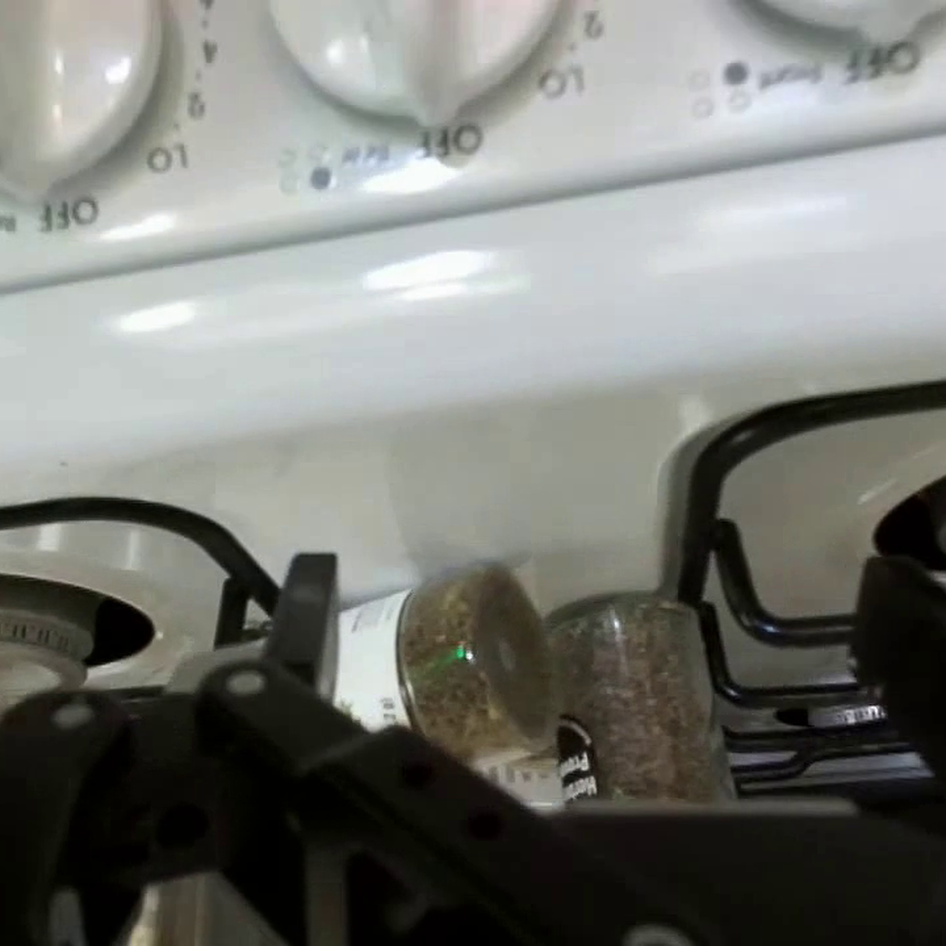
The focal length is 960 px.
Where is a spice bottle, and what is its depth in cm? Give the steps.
Position in the image: (641, 746)
Endpoints: (564, 706), (711, 694)
Span in pixels = √((711 − 564)² + (706 − 694)²) = 147 px
Physical span ≈ 3.7 cm
Depth = focal length × physical span ÷ span in pixels = 960 × 3.7 ÷ 147 = 24.2 cm
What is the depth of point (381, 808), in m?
0.09
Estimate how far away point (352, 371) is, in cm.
17.0
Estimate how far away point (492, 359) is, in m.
0.17
